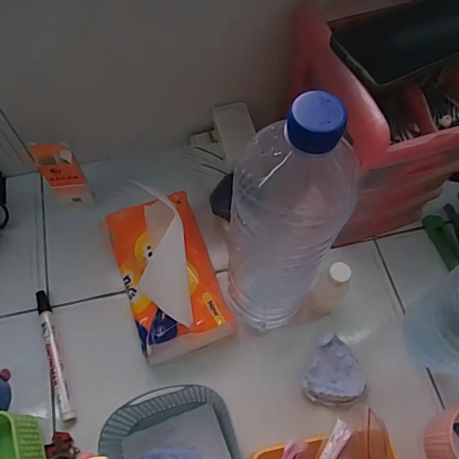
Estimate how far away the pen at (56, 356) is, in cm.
48.3
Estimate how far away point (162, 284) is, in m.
0.417
